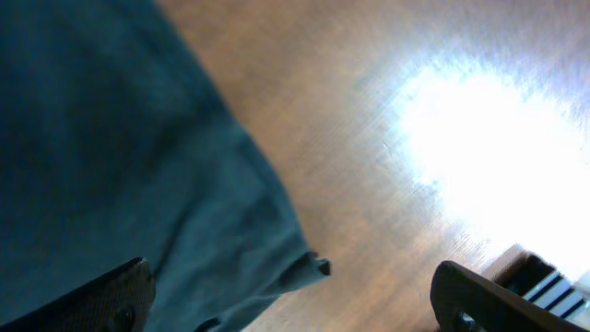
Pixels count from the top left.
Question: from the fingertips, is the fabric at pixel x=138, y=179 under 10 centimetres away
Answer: no

